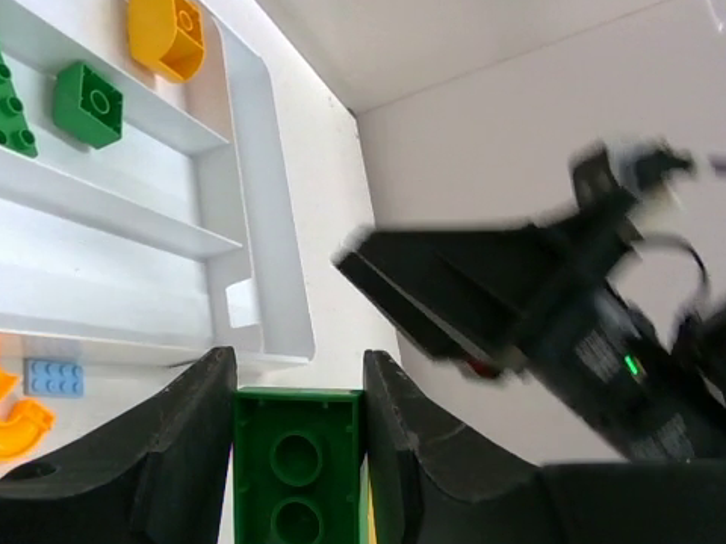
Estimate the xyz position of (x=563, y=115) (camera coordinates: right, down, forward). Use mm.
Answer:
(283, -222, 863)

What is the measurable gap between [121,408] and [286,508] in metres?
0.22

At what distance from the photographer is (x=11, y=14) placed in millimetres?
274

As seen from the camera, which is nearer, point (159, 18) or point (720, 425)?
point (720, 425)

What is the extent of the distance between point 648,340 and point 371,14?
0.60 meters

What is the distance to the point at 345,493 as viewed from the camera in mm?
122

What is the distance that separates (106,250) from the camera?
12.74 inches

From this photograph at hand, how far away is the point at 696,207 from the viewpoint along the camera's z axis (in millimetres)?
780

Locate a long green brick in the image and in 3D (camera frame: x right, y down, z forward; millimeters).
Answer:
(297, 519), at (-14, 53, 123)

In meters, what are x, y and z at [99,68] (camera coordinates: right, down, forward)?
(-0.146, -0.112, 0.321)

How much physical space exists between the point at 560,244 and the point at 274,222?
274 millimetres

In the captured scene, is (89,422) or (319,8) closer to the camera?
(89,422)

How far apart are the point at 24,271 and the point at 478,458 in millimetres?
258

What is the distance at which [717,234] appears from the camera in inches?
30.18

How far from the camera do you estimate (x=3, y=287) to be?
0.26 m

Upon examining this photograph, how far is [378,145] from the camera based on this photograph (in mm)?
955

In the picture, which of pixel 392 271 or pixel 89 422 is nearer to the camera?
pixel 392 271

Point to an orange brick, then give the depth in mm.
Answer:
[167,27], 375 mm

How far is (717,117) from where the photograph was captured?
0.79 metres
